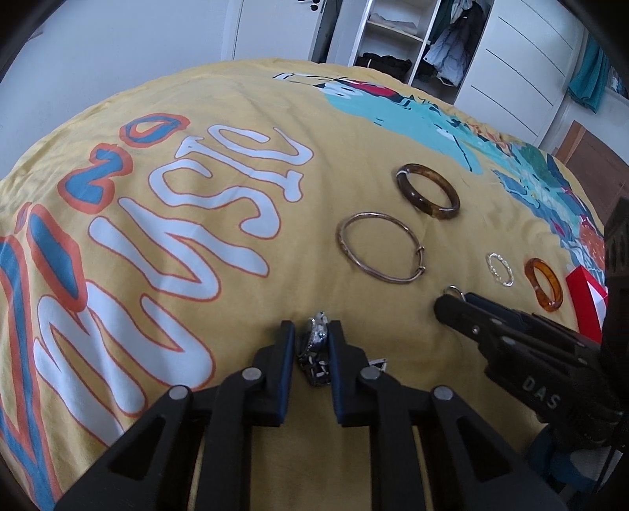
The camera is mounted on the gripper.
The distance from the camera to the spot at pixel (116, 253) comes out to 0.10 m.
A straight line from the spot at pixel (116, 253) to the spot at pixel (297, 267) would be 0.10 m long.
The distance from the camera to the spot at pixel (106, 276) is 0.09 m.
